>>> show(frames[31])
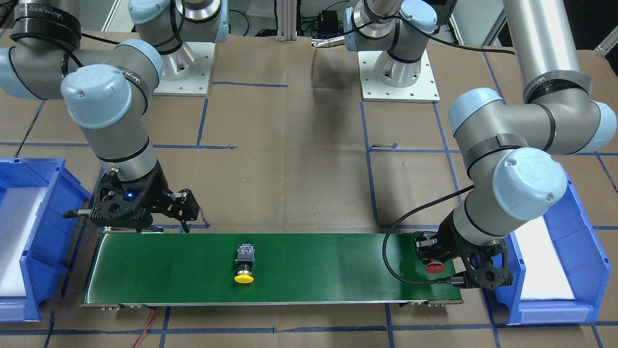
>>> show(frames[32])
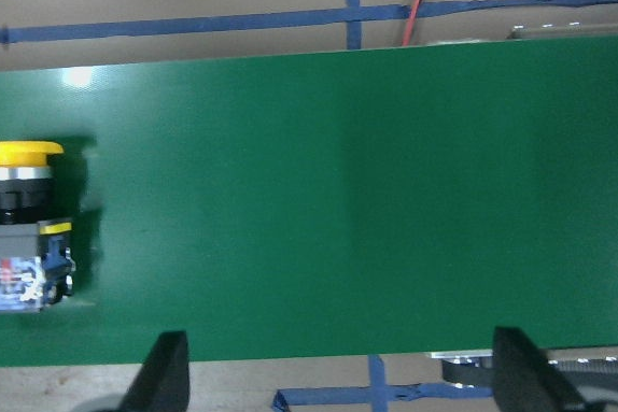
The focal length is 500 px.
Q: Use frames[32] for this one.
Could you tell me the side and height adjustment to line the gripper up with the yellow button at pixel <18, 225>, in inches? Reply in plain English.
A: Translate 5.6 inches left and 0.8 inches up.
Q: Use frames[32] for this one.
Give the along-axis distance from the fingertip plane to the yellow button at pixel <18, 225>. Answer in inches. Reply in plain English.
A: 2.9 inches more.
